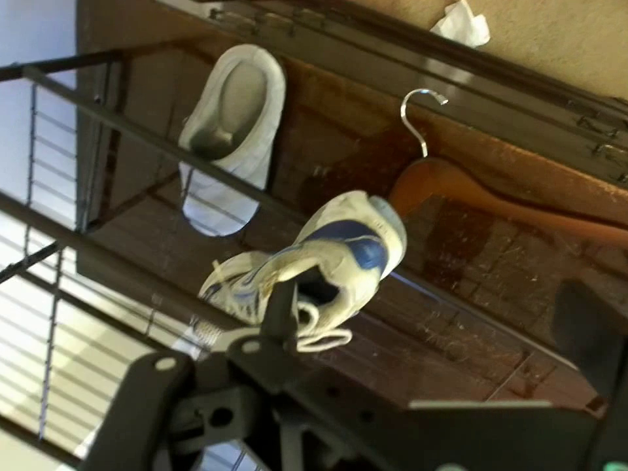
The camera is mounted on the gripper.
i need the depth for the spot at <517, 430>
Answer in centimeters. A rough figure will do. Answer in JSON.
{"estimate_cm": 9}

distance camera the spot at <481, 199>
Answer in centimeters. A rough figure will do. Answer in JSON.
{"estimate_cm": 54}

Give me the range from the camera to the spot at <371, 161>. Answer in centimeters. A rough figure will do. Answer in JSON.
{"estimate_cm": 58}

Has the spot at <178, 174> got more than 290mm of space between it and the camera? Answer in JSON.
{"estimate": true}

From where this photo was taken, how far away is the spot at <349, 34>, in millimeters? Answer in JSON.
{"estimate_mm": 728}

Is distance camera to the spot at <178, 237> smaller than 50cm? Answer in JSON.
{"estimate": false}

